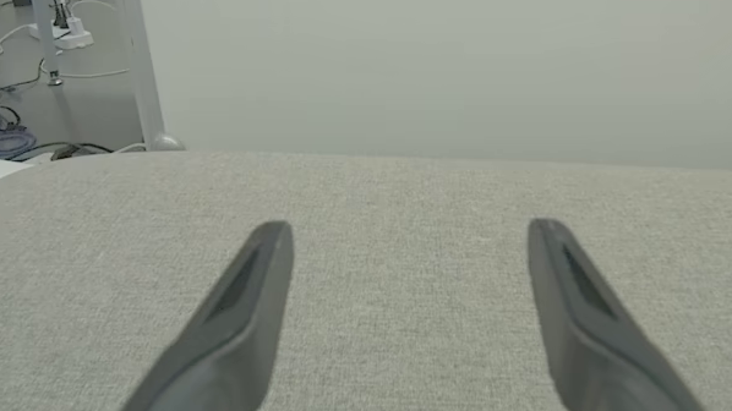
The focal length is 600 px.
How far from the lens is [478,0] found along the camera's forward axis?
608 mm

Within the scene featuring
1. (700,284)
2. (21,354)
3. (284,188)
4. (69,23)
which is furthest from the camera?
(69,23)

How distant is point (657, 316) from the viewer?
298mm

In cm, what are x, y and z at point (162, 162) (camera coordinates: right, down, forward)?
(-15.9, -3.4, 46.9)

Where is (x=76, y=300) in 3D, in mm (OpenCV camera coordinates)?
(-154, 50, 320)

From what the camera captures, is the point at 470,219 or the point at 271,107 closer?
the point at 470,219

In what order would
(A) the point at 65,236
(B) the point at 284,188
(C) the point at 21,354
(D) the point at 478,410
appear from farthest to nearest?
(B) the point at 284,188
(A) the point at 65,236
(C) the point at 21,354
(D) the point at 478,410

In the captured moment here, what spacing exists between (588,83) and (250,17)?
0.38 m

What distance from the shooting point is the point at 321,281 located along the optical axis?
1.066 feet

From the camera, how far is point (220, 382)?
75 millimetres

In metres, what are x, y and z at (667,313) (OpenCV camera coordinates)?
(0.155, 0.055, 0.300)

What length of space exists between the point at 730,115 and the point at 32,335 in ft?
2.25

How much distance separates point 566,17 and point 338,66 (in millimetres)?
248

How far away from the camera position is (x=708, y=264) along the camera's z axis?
0.33 meters

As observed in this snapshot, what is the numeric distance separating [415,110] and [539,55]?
0.15 metres

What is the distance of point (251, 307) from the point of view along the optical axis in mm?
83

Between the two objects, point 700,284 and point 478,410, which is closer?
point 478,410

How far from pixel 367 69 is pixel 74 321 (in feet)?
1.45

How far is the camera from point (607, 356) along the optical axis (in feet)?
0.25

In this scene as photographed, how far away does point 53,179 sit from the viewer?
44.9 cm

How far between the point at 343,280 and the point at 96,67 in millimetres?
1588

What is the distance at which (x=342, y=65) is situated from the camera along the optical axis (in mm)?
667

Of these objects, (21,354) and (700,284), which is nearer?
(21,354)
